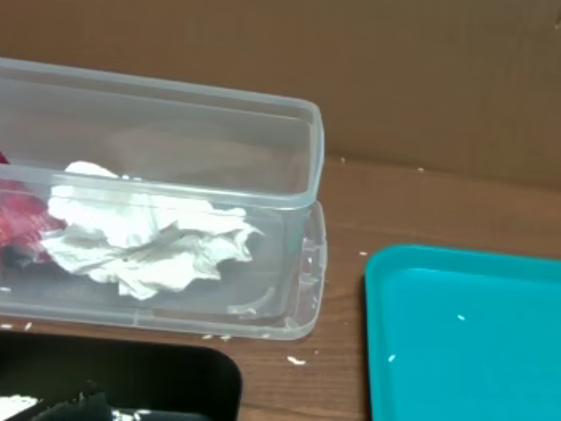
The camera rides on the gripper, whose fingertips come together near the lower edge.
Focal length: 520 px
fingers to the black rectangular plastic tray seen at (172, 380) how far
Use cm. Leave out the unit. 20.3
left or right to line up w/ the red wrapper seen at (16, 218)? left
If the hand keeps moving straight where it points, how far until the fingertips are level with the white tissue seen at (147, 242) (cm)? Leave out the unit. 21.1
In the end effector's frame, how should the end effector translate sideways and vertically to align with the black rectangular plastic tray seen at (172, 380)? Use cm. left by 9.7 and down by 11.6
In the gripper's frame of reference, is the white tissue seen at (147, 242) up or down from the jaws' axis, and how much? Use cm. down by 7.5
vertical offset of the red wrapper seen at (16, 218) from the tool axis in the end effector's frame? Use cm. down by 5.7
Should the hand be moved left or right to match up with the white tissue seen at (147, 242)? left
